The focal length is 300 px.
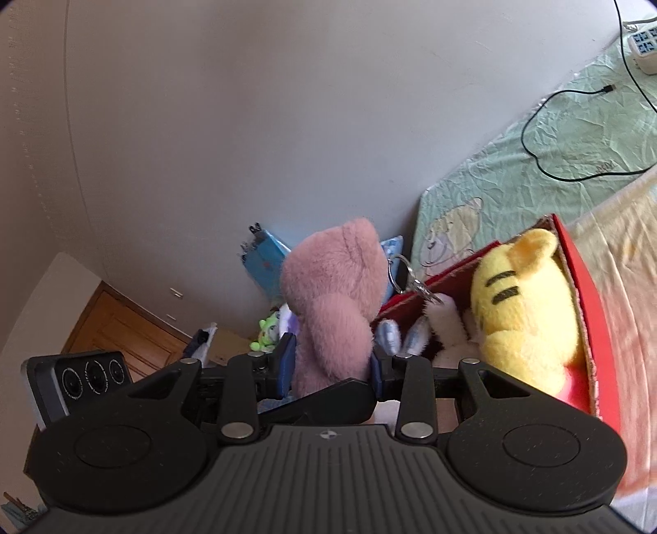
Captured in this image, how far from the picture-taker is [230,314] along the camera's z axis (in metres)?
1.600

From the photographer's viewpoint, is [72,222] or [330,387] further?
[72,222]

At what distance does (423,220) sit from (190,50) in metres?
0.662

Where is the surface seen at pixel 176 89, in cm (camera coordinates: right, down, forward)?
(-39.2, -45.0, 61.9)

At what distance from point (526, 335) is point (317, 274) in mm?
106

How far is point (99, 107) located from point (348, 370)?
3.654 ft

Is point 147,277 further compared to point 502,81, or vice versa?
point 147,277

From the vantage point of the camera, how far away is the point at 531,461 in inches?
1.57

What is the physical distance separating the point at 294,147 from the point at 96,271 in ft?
7.389

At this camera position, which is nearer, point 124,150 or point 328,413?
point 328,413

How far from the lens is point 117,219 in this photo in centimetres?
119.9

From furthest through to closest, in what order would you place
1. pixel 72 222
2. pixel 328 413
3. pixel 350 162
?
pixel 72 222 > pixel 350 162 > pixel 328 413

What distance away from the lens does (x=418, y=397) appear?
70mm

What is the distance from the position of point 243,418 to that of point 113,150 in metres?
1.175

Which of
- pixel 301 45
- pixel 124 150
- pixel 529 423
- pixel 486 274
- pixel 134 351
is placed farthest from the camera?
pixel 134 351

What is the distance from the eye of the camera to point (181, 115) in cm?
68.4

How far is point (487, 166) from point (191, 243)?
108.2 centimetres

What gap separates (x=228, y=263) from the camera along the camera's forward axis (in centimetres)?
118.7

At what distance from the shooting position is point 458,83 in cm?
46.5

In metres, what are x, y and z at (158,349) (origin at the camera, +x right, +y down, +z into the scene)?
(-1.406, 0.687, 2.174)

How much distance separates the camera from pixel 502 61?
395 mm

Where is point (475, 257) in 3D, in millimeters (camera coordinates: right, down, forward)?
(119, -7, 232)

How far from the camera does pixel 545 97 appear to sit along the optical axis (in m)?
0.406
